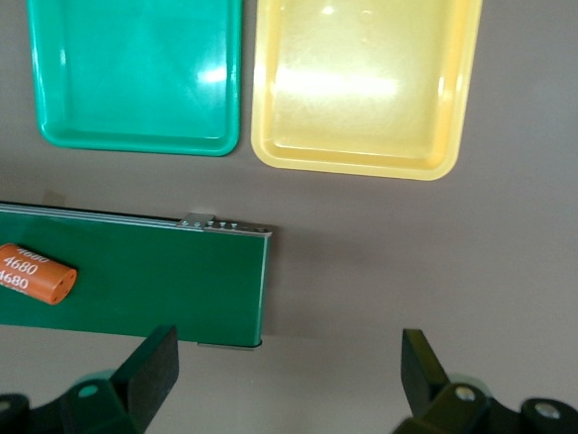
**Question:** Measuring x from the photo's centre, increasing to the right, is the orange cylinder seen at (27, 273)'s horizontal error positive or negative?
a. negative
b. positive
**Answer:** a

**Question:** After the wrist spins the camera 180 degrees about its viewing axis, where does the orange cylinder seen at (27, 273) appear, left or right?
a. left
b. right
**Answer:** b

